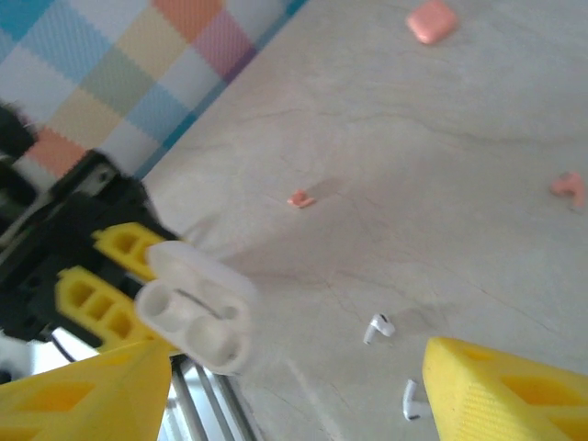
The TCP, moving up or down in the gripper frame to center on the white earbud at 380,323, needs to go 159 mm down.
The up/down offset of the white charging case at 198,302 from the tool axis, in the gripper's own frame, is 28 mm down.
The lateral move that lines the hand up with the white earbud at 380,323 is 82 mm to the right.
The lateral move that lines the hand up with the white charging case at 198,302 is 41 mm to the left.
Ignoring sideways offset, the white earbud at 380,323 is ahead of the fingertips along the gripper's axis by 189 mm.
